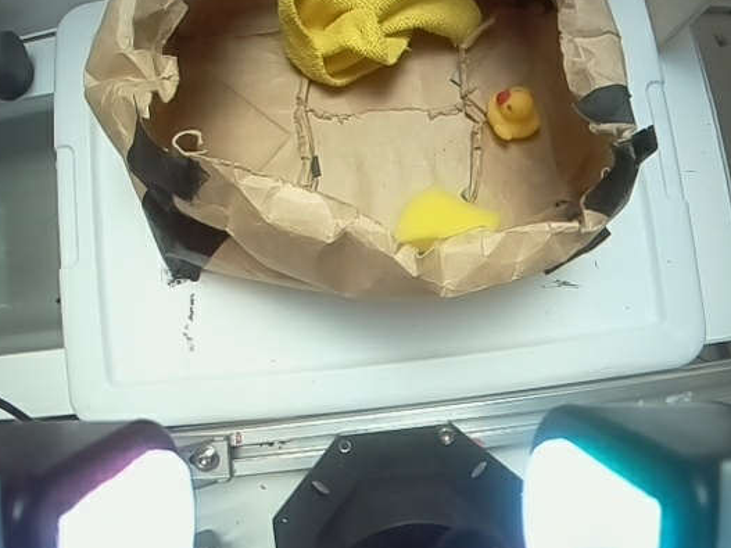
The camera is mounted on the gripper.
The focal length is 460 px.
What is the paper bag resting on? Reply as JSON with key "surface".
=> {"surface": "white plastic lid"}
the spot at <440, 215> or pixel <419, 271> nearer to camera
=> pixel <419, 271>
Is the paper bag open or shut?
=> The paper bag is open.
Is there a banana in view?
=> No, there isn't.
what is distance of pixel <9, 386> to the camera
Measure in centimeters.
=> about 31.9 cm
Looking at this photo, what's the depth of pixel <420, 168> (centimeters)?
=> about 30.3 cm
